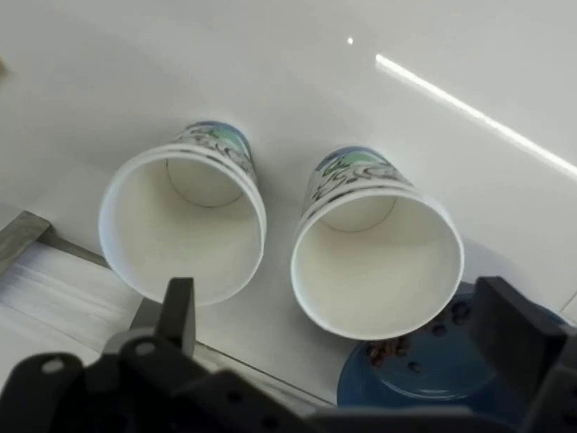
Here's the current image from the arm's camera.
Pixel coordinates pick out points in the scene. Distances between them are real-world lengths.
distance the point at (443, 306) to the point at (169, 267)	0.159 m.
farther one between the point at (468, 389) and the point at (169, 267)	The point at (468, 389).
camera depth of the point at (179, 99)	0.355 m.
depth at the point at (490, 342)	0.155 m.
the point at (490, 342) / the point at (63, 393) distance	0.117 m.
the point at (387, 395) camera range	0.430 m.
